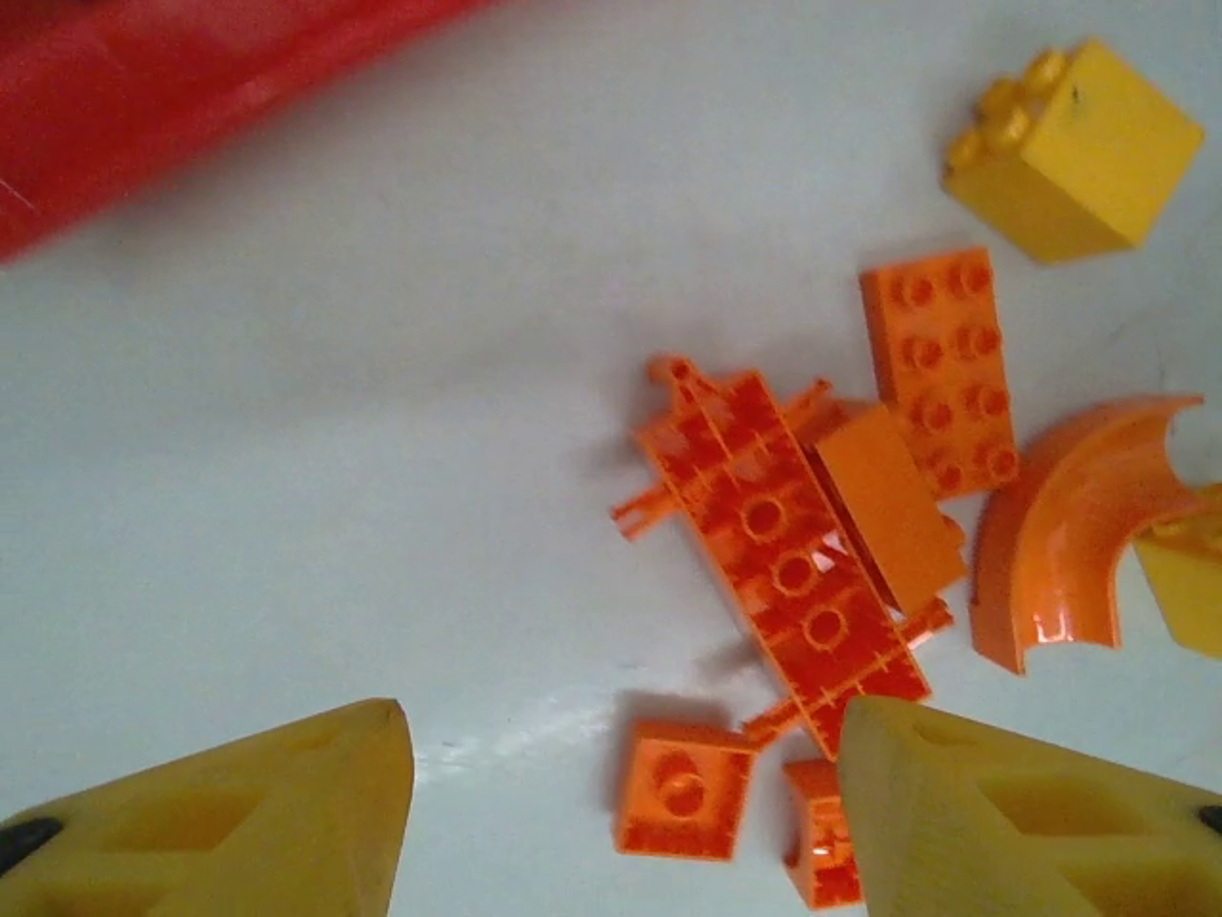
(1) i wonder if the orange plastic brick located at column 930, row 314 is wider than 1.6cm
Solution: Yes.
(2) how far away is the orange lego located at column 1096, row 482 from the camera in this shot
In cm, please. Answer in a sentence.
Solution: The orange lego located at column 1096, row 482 is at a depth of 20.2cm.
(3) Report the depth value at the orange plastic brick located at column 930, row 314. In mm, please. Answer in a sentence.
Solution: Looking through the camera, the orange plastic brick located at column 930, row 314 is about 192mm away.
